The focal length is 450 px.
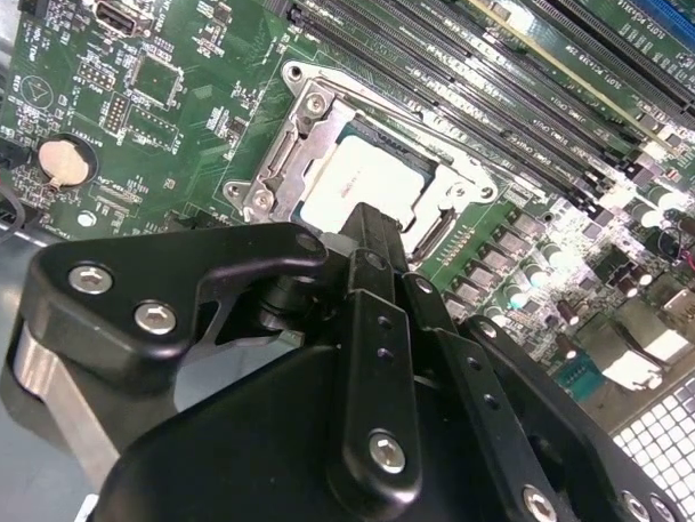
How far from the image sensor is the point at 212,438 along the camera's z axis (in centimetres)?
6.3

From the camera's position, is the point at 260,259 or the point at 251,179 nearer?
the point at 260,259

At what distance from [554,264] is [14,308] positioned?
227mm

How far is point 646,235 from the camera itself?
0.21 m

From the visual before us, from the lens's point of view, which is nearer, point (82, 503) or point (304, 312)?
point (304, 312)

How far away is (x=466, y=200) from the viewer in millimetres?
196

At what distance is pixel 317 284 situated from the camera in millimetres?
113

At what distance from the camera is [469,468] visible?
77 millimetres

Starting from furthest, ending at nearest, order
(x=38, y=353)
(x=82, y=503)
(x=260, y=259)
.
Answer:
(x=82, y=503)
(x=260, y=259)
(x=38, y=353)

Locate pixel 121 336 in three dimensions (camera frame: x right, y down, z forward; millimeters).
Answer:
(-33, 11, 66)

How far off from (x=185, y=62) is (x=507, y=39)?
0.400ft

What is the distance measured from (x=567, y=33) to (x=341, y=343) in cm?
14.9

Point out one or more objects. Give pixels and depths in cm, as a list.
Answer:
- cpu (360, 177): 18.6 cm

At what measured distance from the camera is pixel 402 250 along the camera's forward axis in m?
0.15

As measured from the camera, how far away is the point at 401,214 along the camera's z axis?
19.5 cm

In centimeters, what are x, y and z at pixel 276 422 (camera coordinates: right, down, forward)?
(-1.1, 2.5, 7.0)

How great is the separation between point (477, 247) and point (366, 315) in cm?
13.2

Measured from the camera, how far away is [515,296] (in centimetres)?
21.6
